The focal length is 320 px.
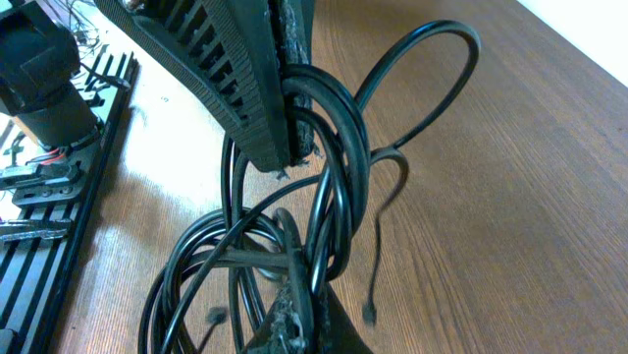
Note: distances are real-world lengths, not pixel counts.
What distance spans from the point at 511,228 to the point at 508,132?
153 mm

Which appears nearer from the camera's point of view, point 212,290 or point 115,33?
point 212,290

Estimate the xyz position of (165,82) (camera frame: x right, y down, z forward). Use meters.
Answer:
(-0.228, -0.147, 0.495)

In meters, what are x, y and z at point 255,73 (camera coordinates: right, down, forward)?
(-0.014, -0.026, 0.079)

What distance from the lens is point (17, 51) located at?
0.279 m

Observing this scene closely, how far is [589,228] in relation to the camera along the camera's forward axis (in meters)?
0.329

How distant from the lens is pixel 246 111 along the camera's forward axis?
0.089 meters

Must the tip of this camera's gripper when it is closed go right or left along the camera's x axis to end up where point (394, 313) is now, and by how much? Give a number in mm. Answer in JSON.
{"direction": "right", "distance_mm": 74}

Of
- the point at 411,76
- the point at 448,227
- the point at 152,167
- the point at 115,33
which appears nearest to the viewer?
the point at 448,227

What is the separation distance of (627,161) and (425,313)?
0.334 meters

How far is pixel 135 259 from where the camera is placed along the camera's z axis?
31.4 cm

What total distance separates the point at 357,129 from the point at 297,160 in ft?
0.082

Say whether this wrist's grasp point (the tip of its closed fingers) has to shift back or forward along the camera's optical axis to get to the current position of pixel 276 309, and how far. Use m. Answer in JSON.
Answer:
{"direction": "back", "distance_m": 0.024}

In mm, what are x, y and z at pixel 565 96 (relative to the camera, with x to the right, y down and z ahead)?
(376, -117, 466)

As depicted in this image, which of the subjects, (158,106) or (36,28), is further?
(158,106)

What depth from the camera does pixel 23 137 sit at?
0.387m

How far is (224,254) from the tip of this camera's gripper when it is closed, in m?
0.047

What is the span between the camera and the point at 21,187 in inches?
13.40

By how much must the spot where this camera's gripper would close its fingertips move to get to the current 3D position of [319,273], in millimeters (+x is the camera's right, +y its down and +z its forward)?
(2, -8, -8)

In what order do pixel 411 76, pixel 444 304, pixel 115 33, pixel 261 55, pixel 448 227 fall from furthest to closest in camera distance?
pixel 115 33 > pixel 411 76 > pixel 448 227 > pixel 444 304 > pixel 261 55

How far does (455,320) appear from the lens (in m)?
0.276

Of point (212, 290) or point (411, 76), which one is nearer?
point (212, 290)

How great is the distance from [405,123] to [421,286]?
0.732ft

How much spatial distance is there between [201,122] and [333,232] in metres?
0.390

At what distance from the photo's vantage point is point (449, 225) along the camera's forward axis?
1.094 feet

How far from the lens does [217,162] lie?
39.1cm
